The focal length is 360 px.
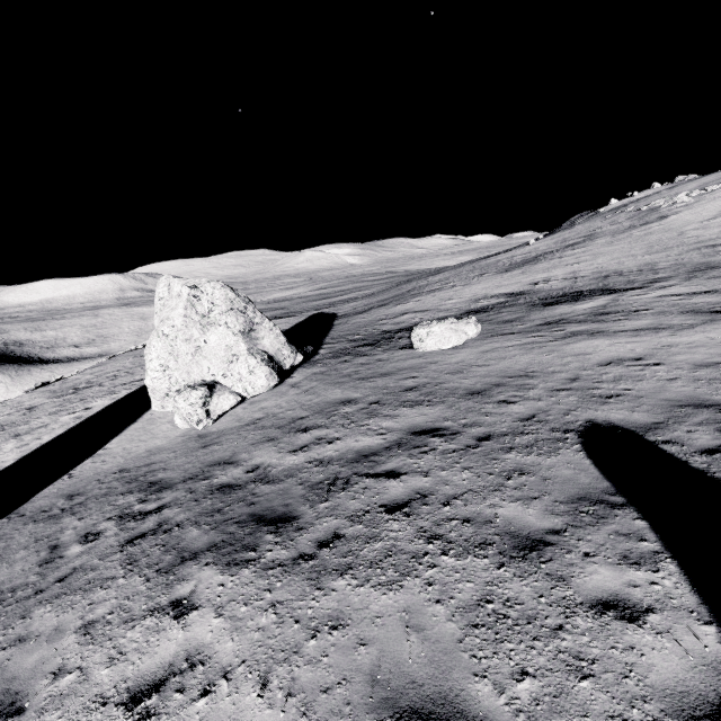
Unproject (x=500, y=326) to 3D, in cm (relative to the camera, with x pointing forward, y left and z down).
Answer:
(1739, -677, -166)

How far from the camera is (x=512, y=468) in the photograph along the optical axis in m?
6.90

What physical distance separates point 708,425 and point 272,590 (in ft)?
28.0

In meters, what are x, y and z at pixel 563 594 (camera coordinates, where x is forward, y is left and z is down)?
(4.40, -2.48, 2.85)

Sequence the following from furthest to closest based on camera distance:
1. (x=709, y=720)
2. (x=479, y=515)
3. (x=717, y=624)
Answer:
(x=479, y=515)
(x=717, y=624)
(x=709, y=720)

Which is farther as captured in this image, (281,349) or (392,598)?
(281,349)

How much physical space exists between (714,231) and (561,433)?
3138 centimetres

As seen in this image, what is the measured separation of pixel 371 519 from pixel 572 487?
3470mm

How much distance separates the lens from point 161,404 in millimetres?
15484

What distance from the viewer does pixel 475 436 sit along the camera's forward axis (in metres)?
8.23

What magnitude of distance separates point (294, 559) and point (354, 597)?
129 centimetres

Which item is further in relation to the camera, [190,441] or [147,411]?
[147,411]

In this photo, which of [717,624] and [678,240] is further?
[678,240]

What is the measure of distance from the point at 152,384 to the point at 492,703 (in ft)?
49.0

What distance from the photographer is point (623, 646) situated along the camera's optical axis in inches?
148

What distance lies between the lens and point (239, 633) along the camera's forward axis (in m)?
4.73

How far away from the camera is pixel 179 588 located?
18.9 ft

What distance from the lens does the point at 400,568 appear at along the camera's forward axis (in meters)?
5.21

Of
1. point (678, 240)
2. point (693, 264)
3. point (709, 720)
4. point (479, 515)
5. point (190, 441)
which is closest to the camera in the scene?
point (709, 720)

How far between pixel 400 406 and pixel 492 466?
4.04 meters

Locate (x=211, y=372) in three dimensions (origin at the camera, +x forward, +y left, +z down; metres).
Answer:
(15.07, 6.24, 0.49)

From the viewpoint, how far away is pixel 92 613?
5.98m

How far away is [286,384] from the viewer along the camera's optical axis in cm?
1636
